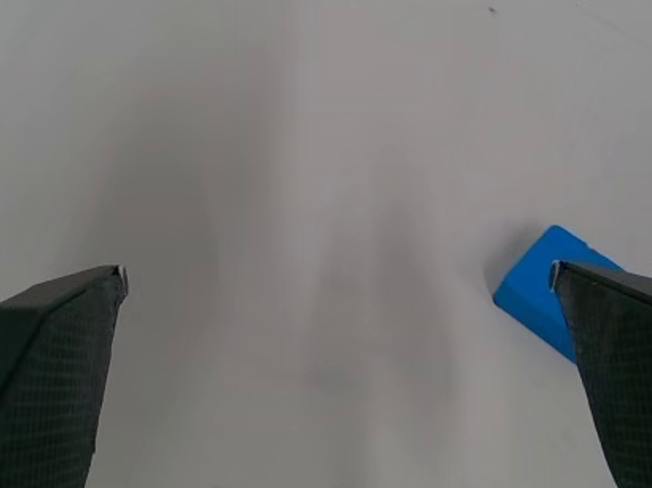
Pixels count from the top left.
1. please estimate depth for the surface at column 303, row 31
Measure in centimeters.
23.3
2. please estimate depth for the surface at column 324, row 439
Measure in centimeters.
14.6
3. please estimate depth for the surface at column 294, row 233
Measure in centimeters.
17.7
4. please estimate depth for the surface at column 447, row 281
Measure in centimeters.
17.5
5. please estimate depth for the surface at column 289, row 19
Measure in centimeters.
23.7
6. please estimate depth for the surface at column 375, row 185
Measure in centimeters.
19.1
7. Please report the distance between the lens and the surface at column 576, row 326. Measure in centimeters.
9.8
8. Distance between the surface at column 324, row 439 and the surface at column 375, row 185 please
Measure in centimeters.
7.9
